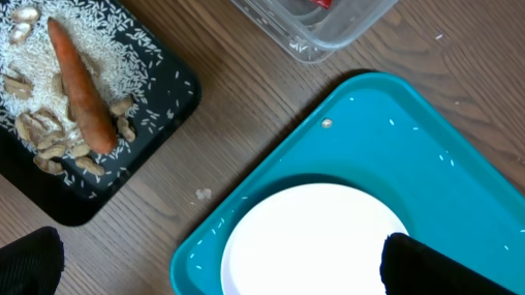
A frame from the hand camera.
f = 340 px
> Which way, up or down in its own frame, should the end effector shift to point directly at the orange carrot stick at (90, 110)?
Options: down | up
down
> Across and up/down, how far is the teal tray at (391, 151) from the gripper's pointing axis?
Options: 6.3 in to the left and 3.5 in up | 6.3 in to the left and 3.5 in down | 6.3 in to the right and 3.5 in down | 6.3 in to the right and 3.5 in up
6.3 in to the right and 3.5 in down
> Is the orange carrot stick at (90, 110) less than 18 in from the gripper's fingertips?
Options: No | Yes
Yes
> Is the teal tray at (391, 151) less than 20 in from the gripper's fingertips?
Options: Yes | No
Yes
